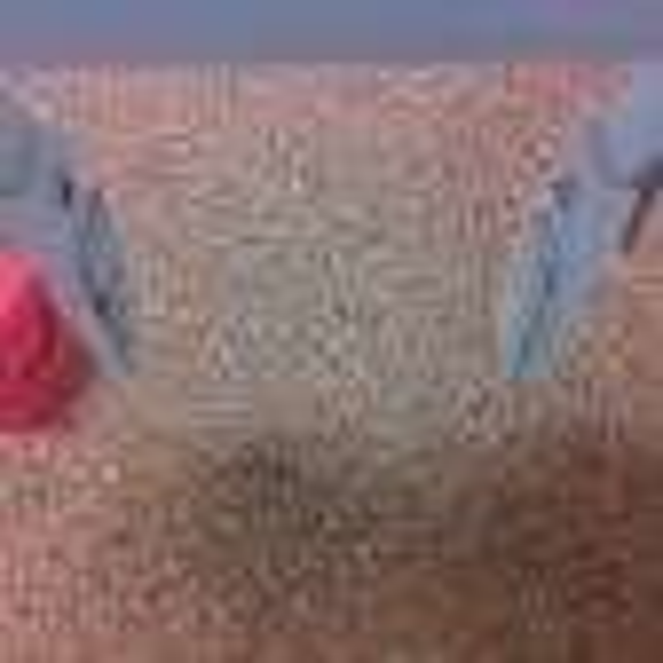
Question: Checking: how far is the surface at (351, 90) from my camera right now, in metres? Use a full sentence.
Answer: Looking through the camera, the surface at (351, 90) is about 0.351 metres away.

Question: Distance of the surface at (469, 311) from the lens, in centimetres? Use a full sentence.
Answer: The range from the camera to the surface at (469, 311) is 25.4 centimetres.

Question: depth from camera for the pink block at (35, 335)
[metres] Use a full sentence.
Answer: The camera is separated from the pink block at (35, 335) by 0.226 metres.

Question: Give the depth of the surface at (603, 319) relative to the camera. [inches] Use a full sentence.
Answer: The distance from the camera to the surface at (603, 319) is 9.8 inches.

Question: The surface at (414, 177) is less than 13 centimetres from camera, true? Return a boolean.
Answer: false

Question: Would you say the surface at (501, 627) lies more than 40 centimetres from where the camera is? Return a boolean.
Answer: false

